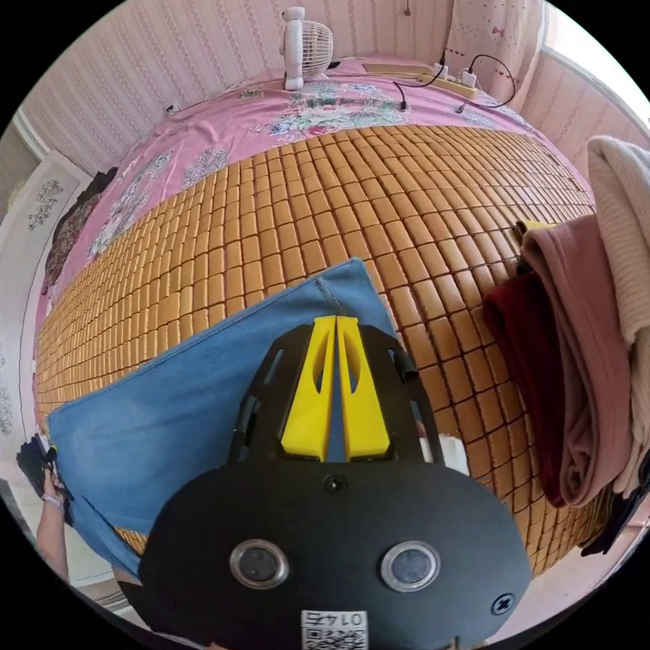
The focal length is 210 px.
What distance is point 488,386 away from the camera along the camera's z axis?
0.154 m

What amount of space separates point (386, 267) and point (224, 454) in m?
0.248

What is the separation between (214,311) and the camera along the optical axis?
22.1 centimetres

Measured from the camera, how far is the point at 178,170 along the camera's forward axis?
0.345 meters

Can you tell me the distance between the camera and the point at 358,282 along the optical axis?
0.198 meters

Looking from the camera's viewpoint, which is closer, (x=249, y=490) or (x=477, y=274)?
(x=249, y=490)

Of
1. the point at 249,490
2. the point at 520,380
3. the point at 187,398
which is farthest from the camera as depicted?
the point at 187,398

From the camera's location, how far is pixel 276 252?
0.228 m

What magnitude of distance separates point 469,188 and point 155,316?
46.6 cm

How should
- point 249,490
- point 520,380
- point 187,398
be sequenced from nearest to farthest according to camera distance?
point 249,490 → point 520,380 → point 187,398

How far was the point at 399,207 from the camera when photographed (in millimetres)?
216

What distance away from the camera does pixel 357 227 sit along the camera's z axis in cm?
21.8

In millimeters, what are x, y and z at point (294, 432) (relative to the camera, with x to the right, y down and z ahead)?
(-10, 35, 63)

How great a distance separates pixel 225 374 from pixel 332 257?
16.1cm

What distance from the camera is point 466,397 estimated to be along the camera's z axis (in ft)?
0.513

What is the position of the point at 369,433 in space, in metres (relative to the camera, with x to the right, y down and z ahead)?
(0.014, 0.035, 0.061)

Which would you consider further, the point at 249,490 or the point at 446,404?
the point at 446,404

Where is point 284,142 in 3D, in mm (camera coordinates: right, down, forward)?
(-79, -332, 298)

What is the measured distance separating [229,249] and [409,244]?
21.2 centimetres

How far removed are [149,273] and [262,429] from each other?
0.343 m

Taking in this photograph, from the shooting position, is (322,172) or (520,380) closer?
(520,380)

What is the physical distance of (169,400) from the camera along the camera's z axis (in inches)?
7.93

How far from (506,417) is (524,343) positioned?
7.2 centimetres
